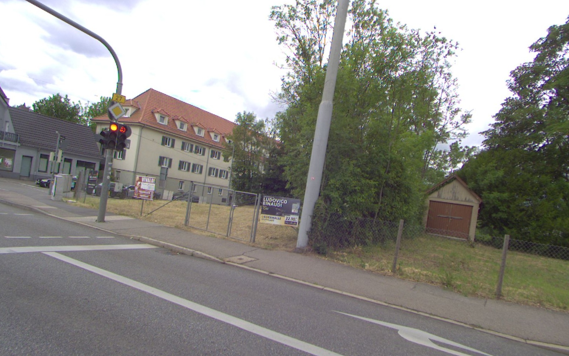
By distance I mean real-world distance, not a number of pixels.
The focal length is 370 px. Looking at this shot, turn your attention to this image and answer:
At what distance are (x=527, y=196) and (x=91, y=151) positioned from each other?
4435 cm

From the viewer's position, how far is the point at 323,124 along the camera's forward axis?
34.4 ft

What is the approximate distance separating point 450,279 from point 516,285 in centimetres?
235

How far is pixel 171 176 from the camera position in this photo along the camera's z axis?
5497 cm

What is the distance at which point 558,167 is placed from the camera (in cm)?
2093

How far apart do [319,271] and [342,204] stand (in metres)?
2.99

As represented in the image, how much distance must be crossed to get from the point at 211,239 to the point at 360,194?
480cm

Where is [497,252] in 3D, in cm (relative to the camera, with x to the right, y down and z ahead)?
(1068, 360, 1841)

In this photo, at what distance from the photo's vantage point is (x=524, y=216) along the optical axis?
2065 centimetres

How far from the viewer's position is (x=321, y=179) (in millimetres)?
10475

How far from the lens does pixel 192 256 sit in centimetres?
877

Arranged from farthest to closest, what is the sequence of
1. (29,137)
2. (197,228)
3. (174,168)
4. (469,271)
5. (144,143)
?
(174,168)
(144,143)
(29,137)
(197,228)
(469,271)

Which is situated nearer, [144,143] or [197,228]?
[197,228]

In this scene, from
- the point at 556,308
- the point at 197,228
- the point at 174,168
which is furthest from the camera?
the point at 174,168

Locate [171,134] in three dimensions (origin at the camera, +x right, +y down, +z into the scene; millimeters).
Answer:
(-16332, -5939, 53604)

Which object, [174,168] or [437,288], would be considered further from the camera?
[174,168]

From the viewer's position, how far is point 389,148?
512 inches

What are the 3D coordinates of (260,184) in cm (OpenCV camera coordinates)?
(-321, 84, 4861)

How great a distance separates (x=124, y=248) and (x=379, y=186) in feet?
28.1

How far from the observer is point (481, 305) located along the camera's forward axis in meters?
7.05

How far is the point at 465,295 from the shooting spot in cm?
772

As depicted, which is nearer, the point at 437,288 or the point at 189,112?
the point at 437,288

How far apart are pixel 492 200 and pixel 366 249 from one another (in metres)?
12.6
